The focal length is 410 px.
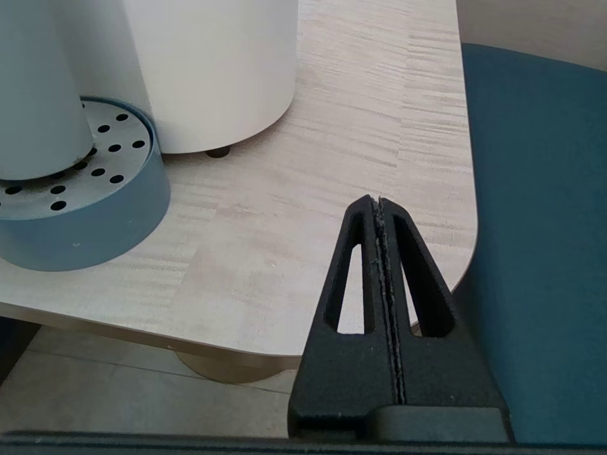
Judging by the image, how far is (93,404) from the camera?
3.194 feet

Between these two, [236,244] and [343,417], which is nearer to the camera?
[343,417]

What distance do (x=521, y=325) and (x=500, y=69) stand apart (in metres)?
0.769

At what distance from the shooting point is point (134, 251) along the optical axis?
11.03 inches

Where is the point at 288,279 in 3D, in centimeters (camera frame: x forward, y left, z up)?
(26.9, 1.0, -3.4)

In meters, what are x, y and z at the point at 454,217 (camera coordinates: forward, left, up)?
(0.308, -0.119, 0.008)

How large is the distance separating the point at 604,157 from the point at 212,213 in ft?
2.910

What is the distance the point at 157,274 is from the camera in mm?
269

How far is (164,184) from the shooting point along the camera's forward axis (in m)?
0.300

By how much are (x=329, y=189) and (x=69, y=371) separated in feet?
3.256

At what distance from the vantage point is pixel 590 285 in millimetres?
607

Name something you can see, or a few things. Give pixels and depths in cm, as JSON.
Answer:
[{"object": "blue-grey wall", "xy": [77, 234], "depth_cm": 24.9}, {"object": "dark blue bench seat", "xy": [595, 252], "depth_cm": 64.9}]

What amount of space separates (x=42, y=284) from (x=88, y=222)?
0.053 m

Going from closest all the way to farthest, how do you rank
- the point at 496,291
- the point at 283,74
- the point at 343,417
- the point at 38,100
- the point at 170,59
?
1. the point at 343,417
2. the point at 38,100
3. the point at 170,59
4. the point at 283,74
5. the point at 496,291

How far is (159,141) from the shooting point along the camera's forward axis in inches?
11.82

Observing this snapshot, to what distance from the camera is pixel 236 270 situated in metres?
0.273

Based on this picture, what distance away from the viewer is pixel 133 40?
0.261m

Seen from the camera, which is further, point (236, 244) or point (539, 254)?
point (539, 254)
